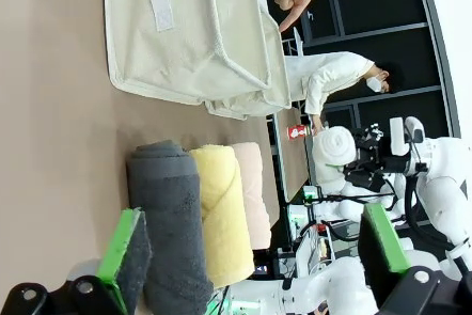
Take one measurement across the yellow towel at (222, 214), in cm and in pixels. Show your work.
Actual span ≈ 21.5 cm
Edge pixels: (213, 145), (232, 283)
Span in the image = √((232 − 213)² + (283 − 145)²) = 139 px
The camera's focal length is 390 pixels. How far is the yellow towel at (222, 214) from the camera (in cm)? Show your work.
Distance from the camera = focal length × actual span / span in the image = 390 × 21.5 / 139 = 60.3 cm
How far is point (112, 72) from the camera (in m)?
0.423
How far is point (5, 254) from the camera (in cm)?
23.3
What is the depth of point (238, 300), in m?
1.020
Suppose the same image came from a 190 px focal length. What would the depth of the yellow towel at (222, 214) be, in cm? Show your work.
Distance from the camera = focal length × actual span / span in the image = 190 × 21.5 / 139 = 29.4 cm
